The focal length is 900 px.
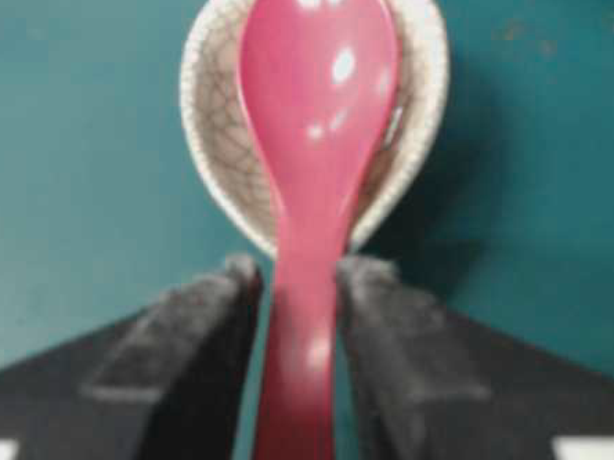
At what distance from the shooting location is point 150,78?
0.261 m

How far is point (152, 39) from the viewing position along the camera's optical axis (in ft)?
0.880

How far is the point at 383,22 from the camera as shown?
20.9 cm

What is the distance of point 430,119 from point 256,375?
7.1cm

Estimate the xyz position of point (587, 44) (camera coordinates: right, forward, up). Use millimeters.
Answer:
(76, 245, 50)

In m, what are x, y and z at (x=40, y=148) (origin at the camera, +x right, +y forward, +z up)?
(-0.074, 0.252, 0.023)

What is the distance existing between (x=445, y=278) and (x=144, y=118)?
0.321 feet

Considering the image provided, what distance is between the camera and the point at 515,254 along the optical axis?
8.46 inches

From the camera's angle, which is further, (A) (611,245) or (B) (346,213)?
(A) (611,245)

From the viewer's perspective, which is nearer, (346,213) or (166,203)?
(346,213)

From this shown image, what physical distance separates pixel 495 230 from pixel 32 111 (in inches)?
5.35

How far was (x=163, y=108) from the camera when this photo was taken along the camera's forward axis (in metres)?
0.254

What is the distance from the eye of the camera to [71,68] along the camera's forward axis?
0.874ft

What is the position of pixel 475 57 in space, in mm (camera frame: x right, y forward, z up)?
(46, 248, 47)

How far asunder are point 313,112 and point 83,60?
0.310 feet

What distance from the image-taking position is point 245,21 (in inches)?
8.56

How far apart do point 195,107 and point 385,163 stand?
0.156ft

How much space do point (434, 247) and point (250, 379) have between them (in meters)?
0.055

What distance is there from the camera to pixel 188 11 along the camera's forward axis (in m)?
0.272

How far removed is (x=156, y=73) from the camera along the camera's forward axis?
0.856ft
